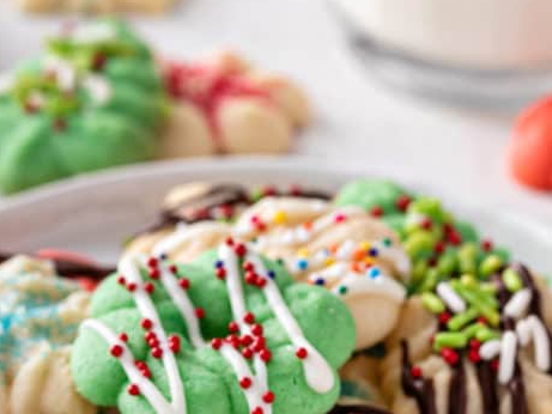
camera depth of the green spritz cookie at (213, 348):
407 millimeters
